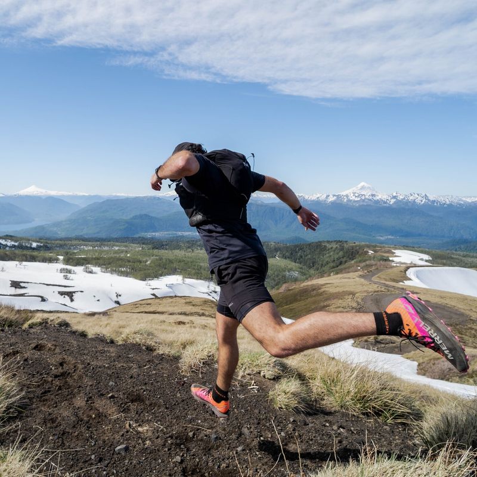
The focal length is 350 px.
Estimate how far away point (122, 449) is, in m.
3.121
